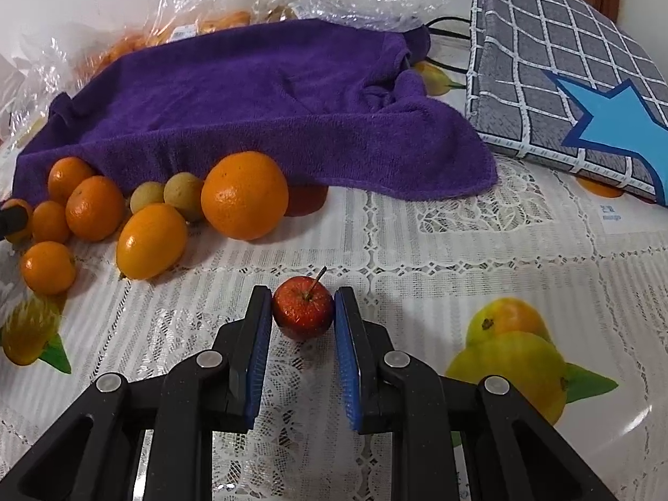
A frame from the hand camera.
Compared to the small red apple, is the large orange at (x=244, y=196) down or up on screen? Up
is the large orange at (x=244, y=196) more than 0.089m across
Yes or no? No
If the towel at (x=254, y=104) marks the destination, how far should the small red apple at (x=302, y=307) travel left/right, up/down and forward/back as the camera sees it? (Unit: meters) 0.038m to the left, 0.117m up, 0.138m forward
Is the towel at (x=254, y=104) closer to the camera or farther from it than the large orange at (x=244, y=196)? Farther
